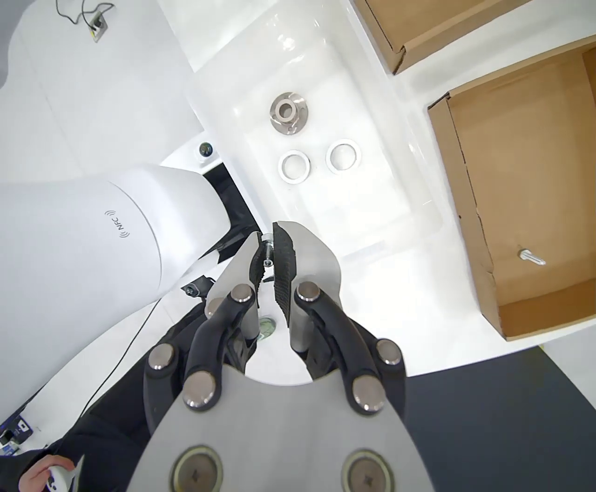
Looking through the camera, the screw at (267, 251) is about 12.5 cm away.
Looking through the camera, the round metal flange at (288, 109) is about 31.0 cm away.
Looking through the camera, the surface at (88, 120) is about 118.7 cm away.
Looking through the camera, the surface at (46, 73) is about 120.4 cm away.
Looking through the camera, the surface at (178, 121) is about 102.2 cm away.
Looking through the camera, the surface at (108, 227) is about 26.3 cm away.
